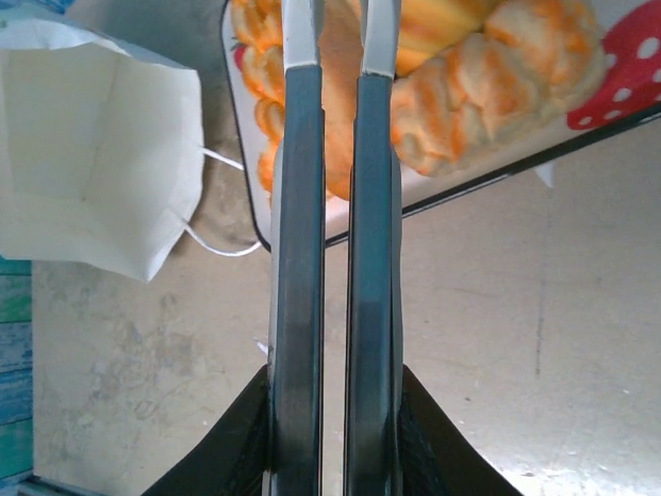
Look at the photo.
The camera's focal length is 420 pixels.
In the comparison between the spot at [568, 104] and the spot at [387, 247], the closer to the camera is the spot at [387, 247].
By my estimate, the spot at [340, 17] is 25.5cm from the camera.
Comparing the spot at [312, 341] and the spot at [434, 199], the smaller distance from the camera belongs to the spot at [312, 341].
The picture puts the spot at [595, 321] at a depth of 20.9cm.
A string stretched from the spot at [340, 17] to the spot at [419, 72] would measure 7.3cm.
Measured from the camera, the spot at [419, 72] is 22.0cm away.
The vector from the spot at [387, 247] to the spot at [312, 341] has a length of 2.1cm.
